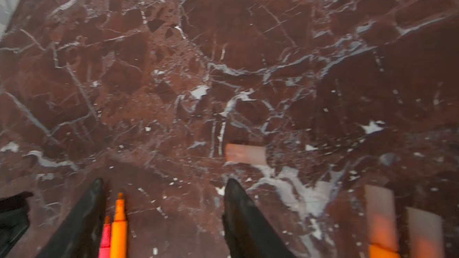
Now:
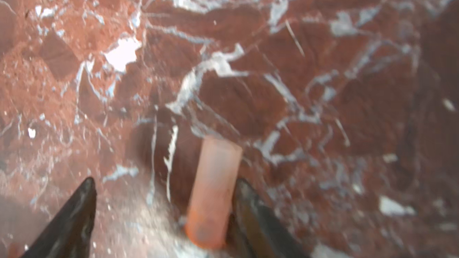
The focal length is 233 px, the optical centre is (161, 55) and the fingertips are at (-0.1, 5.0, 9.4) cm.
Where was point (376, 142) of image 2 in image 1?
[303, 124]
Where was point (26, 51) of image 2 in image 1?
[147, 90]
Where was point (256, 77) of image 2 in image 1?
[258, 101]
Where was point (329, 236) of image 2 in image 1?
[288, 162]
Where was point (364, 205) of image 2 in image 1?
[300, 148]
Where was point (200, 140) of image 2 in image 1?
[235, 127]
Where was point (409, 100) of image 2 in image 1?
[313, 108]
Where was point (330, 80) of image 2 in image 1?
[286, 101]
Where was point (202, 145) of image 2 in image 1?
[235, 129]
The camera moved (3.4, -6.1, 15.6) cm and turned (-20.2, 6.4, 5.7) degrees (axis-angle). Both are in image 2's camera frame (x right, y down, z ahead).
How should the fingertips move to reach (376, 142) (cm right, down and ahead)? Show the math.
Same point in image 1: (303, 124)
Lens distortion: small
With the camera's turn undone = (303, 124) rotated by (20.2, -6.4, -5.7) degrees = (268, 27)
Parallax in y = 27 − 142 = -115 px
Pixels from centre = 27 − 55 = -28 px
Depth = (focal length × move down − pixels from centre × move ahead) / parallax = (233 × (-6.1) − (-28) × 15.6) / (-115) = (-1421.3 − (-436.8)) / (-115) = -984.5 / (-115) = 8.6 cm
Right of the camera ≈ 7.9 cm
Down from the camera ≈ 3.0 cm
From the fingertips = (right, down, depth) − fingertips = (7.9, 3.0, 8.6) − (-0.1, 5.0, 9.4) = (8.0, -2.0, -0.8) cm
Between the fingers? no
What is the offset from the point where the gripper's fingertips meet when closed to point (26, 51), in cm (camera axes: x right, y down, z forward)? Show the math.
Same point in image 1: (147, 90)
Lens distortion: small
With the camera's turn undone = (147, 90) rotated by (20.2, -6.4, -5.7) degrees = (120, 10)
Parallax in x = 120 − 26 = 94 px
Pixels from centre = 120 − 161 = -41 px
Depth = (focal length × move right − pixels from centre × move ahead) / parallax = (233 × 3.4 − (-41) × 15.6) / 94 = (792.2 − (-639.6)) / 94 = 1431.8 / 94 = 15.2 cm
Right of the camera = (x − centre x) × depth / focal length = (26 − 161) × 15.2 / 233 = -8.8 cm
Down from the camera = (y − centre y) × depth / focal length = (51 − 55) × 15.2 / 233 = -0.3 cm
From the fingertips = (right, down, depth) − fingertips = (-8.8, -0.3, 15.2) − (-0.1, 5.0, 9.4) = (-8.7, -5.3, 5.8) cm
Between the fingers? no
